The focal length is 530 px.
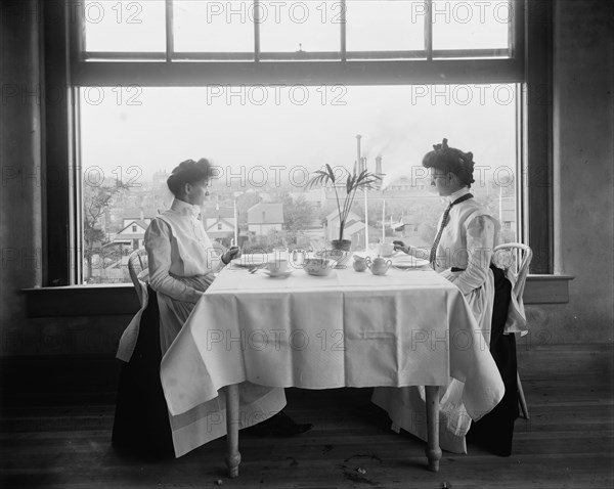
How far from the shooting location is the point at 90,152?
346 centimetres

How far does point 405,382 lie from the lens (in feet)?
6.84

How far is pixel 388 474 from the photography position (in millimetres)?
2193

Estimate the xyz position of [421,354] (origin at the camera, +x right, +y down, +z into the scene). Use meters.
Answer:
(0.45, 0.44, 2.09)

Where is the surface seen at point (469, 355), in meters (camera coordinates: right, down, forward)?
(0.64, 0.44, 2.07)

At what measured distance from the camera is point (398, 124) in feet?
11.4

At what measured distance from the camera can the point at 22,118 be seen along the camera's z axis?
10.7 ft

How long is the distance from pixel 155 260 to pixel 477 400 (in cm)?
151

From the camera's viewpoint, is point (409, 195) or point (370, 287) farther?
point (409, 195)

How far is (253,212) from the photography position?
349cm

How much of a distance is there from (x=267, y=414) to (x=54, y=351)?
1.61 metres

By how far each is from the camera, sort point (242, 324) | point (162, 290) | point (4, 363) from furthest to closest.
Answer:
1. point (4, 363)
2. point (162, 290)
3. point (242, 324)

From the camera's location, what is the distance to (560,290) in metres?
3.38

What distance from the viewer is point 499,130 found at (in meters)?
3.52

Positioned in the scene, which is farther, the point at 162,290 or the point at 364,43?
the point at 364,43

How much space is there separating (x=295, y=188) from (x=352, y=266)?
1.00 meters

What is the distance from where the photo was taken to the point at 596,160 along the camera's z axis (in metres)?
3.37

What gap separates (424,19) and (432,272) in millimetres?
1914

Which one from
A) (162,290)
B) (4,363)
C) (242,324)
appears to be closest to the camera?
(242,324)

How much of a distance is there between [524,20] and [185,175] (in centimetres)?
245

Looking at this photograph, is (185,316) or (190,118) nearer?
(185,316)

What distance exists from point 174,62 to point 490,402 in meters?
2.73

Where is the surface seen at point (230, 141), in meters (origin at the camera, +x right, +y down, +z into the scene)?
(-0.50, -0.68, 3.46)
